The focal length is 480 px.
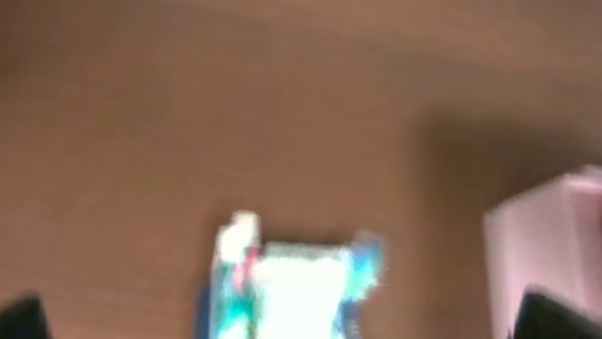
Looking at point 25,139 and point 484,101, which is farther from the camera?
point 484,101

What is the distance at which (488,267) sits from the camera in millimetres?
371

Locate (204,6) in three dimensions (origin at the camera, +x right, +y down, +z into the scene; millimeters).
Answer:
(-83, -141, 408)

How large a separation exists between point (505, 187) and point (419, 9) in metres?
0.181

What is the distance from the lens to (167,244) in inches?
13.15

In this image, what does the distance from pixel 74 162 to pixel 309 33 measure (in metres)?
0.219

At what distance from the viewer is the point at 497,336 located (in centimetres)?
35.4

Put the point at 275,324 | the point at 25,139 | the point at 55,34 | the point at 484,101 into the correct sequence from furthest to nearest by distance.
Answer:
the point at 484,101 → the point at 55,34 → the point at 25,139 → the point at 275,324

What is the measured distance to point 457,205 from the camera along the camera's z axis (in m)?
0.384

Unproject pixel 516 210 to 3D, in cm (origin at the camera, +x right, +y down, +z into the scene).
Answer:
(15.6, 3.0, 35.3)

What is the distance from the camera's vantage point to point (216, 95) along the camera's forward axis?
0.380 metres

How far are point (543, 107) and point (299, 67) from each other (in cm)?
22.3

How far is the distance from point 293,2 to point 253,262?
23.8 cm

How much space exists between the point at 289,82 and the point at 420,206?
145 millimetres

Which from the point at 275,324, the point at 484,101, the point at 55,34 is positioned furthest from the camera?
the point at 484,101

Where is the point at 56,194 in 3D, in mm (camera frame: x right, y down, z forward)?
(-171, 18, 332)

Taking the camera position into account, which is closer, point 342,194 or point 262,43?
point 342,194

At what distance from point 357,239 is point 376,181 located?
4.9 cm

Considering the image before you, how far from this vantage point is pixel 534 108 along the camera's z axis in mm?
431

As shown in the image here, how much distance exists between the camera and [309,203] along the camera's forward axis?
0.363 m

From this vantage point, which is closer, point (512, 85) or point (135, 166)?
point (135, 166)

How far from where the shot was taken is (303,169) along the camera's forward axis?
0.371 meters

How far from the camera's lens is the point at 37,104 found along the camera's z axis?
1.154 ft
